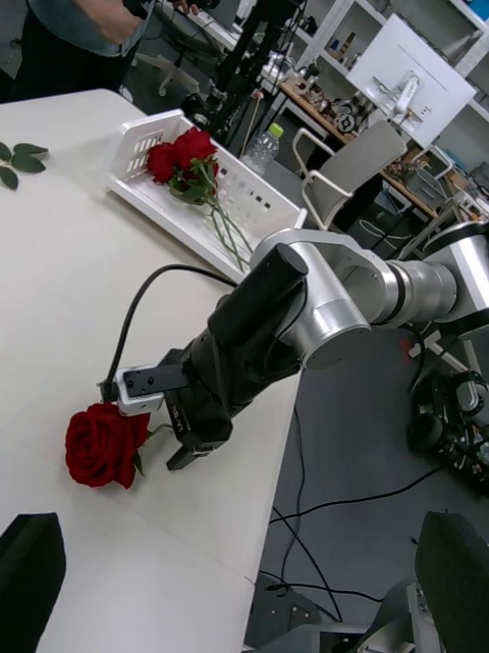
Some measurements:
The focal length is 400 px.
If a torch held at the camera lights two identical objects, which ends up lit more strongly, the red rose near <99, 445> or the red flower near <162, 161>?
the red rose
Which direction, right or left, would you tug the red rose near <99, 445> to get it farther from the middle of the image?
left
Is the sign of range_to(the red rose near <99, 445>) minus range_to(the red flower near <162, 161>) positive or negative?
negative
